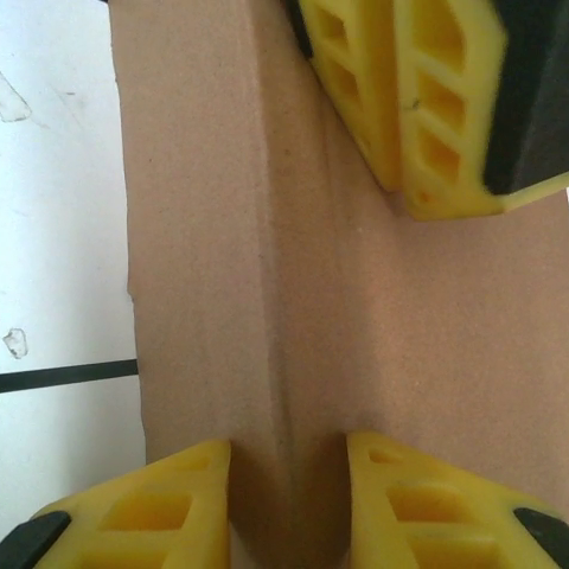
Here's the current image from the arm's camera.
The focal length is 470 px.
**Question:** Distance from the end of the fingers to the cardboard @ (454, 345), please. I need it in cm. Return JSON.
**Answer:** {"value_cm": 5.7}

